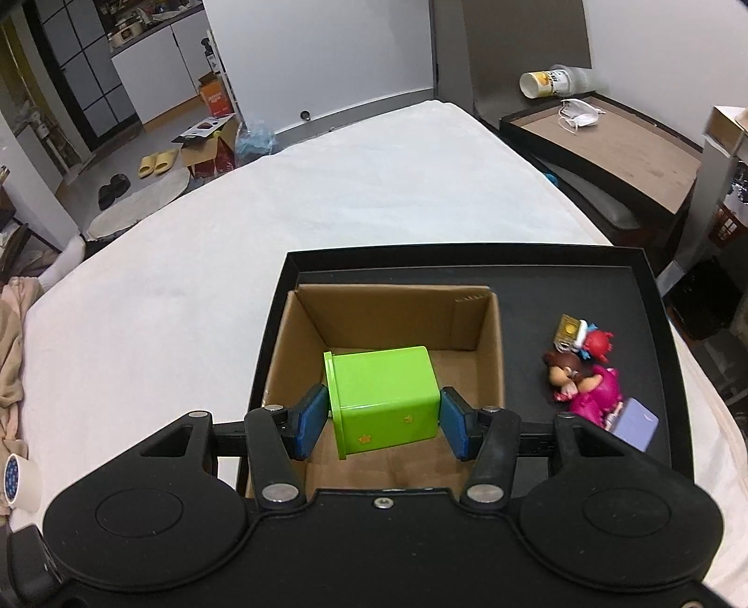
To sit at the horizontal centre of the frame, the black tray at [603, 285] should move left.
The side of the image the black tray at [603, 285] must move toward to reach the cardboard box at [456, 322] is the left.
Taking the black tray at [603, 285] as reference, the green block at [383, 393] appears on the left side in the photo.
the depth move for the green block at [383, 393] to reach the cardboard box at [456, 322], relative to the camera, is farther
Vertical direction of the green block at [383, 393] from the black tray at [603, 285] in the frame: down
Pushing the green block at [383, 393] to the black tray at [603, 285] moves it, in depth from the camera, farther
